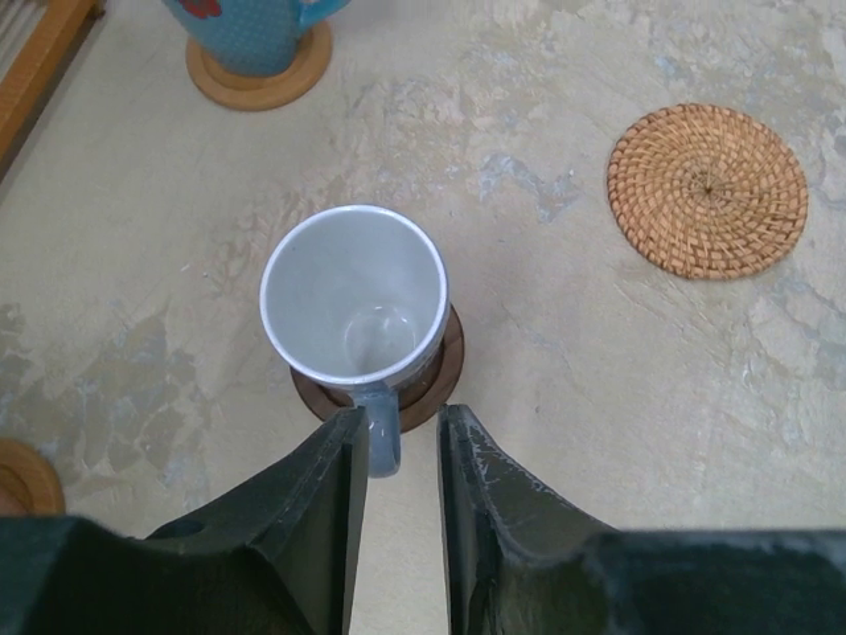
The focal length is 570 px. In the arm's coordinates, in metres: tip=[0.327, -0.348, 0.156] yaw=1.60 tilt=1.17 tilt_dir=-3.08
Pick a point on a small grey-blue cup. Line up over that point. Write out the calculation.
Small grey-blue cup: at (354, 295)
Going straight down, the gripper lands at: (438, 466)
Offset right in the image ≈ -0.037 m
Offset up in the image ≈ 0.075 m
Image right, in the arm's axes = (cos(yaw), sin(yaw)) = (cos(1.60), sin(1.60)) = (-0.029, 1.000)
Image up, in the arm's axes = (-sin(yaw), cos(yaw)) = (-1.000, -0.029)
Move = offset right × image right + offset up × image up = -0.037 × (-0.029, 1.000) + 0.075 × (-1.000, -0.029) = (-0.074, -0.039) m
Target = tip + move = (0.327, -0.348) + (-0.074, -0.039) = (0.253, -0.387) m
Distance to move = √((-0.074)² + (-0.039)²) = 0.084 m
Lined up to begin with (within 0.02 m)? 0.084 ≥ 0.02, so no
